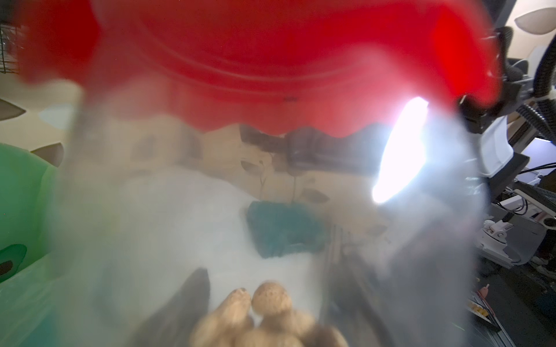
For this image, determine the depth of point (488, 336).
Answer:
about 564 mm
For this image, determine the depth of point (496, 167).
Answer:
about 274 mm
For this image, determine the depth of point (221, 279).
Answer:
about 193 mm
